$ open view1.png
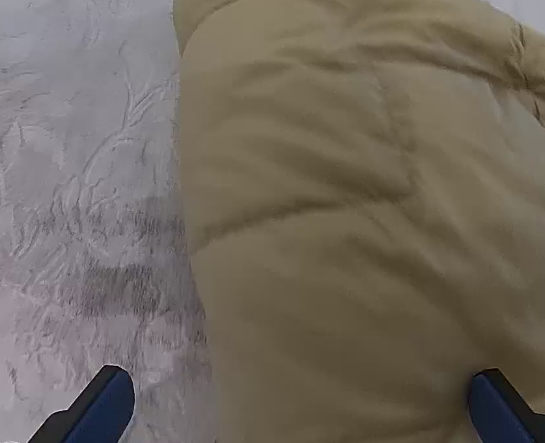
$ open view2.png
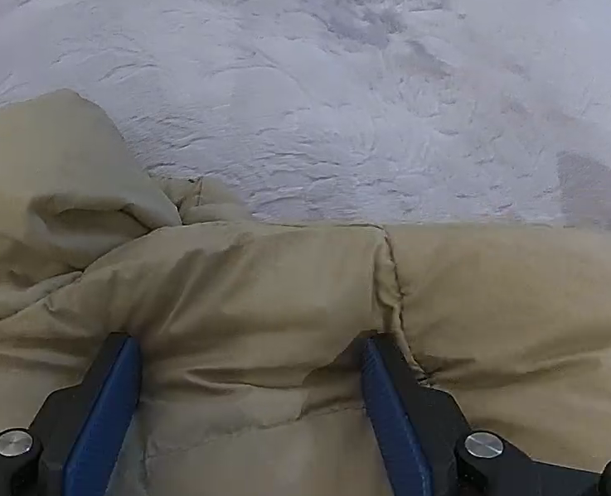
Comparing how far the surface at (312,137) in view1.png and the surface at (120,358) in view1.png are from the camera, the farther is the surface at (120,358) in view1.png.
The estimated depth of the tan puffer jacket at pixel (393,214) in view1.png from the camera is 4.3 inches.
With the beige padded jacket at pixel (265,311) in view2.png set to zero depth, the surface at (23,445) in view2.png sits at -1.7 inches.
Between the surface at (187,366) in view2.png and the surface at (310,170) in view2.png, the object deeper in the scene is the surface at (310,170) in view2.png.
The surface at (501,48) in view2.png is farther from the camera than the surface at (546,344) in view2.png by 6.3 inches.
